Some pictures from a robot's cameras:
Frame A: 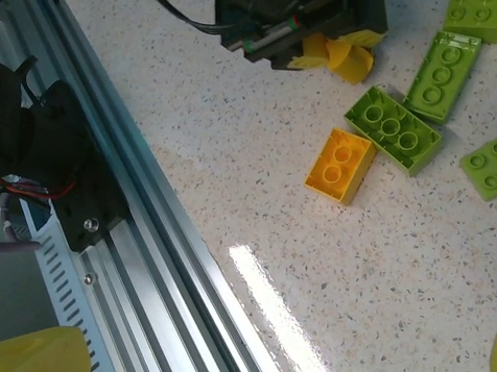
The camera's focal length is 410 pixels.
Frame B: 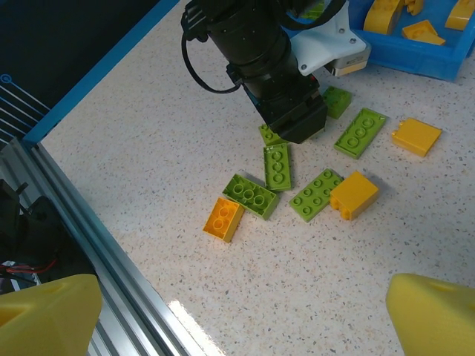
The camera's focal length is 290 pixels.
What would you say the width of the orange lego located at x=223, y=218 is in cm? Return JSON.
{"estimate_cm": 3.8}

